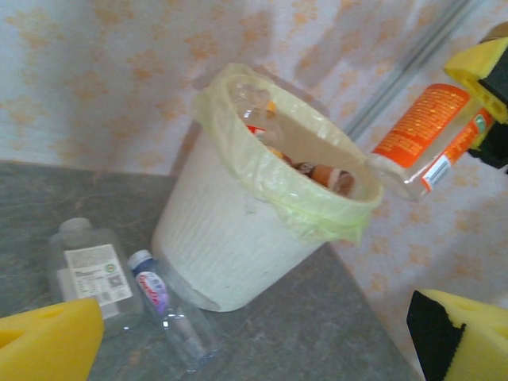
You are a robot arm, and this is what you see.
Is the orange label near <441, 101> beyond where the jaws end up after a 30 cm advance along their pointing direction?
no

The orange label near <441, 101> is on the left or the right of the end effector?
My answer: right.

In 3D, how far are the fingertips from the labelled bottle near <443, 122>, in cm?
Something like 23.0 cm.

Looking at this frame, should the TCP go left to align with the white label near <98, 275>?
yes

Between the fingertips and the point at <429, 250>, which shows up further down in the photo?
The fingertips are further down in the photo.

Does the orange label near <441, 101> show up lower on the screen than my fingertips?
No.

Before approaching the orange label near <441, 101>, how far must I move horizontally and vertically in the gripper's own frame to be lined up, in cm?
It's 14.9 cm right and 2.9 cm up in the gripper's frame.

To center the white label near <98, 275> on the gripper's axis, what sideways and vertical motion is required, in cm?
Aligning the claw with the white label near <98, 275> in the gripper's frame takes 19.7 cm left and 19.4 cm down.

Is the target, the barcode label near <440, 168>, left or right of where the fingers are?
Going by the photo, right.

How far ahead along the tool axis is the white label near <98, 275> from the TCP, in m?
The white label near <98, 275>: 0.234 m.

